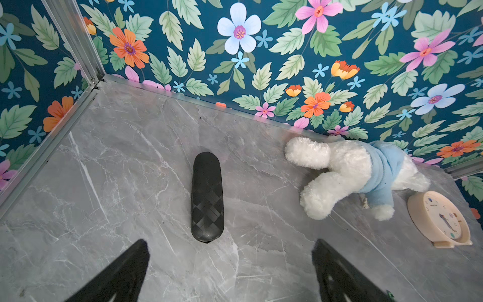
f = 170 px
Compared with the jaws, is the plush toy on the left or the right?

right

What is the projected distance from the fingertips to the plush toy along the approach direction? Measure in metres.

around 0.243 m

